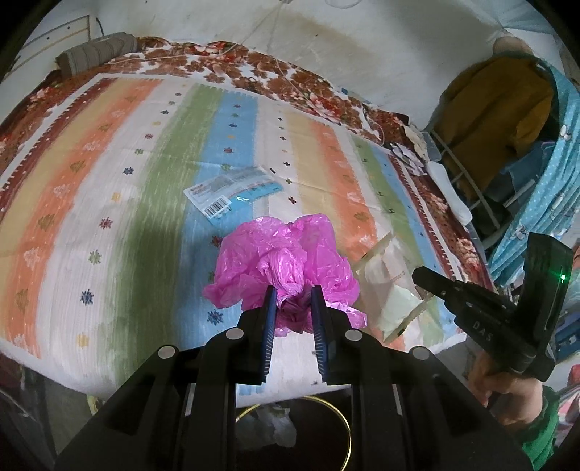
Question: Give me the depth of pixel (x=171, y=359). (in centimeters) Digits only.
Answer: 6.1

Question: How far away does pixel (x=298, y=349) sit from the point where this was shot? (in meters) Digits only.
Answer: 0.292

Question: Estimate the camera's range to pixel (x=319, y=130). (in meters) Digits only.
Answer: 0.713

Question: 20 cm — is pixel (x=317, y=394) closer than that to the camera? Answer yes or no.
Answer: no

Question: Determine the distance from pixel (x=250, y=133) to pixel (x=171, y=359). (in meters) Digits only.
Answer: 0.559

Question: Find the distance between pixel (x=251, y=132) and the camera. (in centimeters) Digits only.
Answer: 52.6

